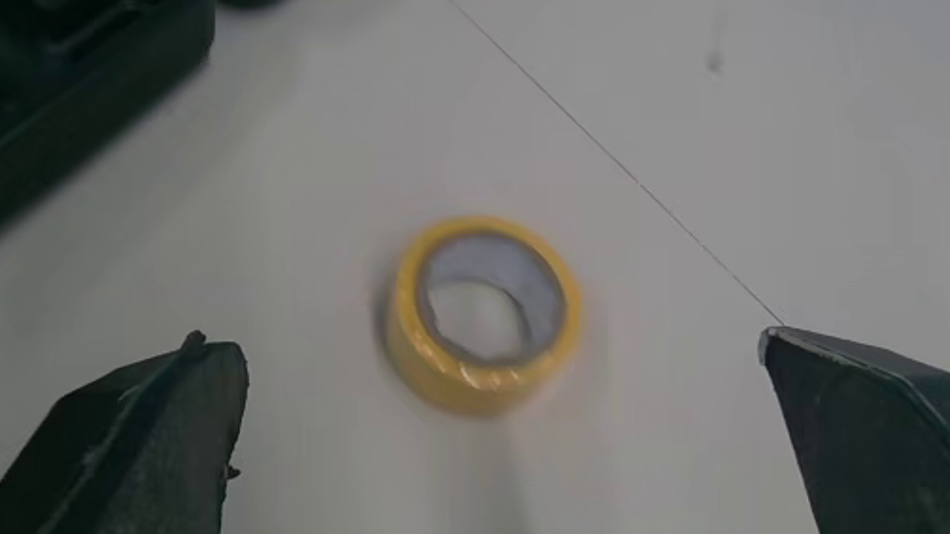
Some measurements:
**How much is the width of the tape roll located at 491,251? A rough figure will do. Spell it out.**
Four centimetres

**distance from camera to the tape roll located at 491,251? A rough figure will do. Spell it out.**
Seventeen centimetres

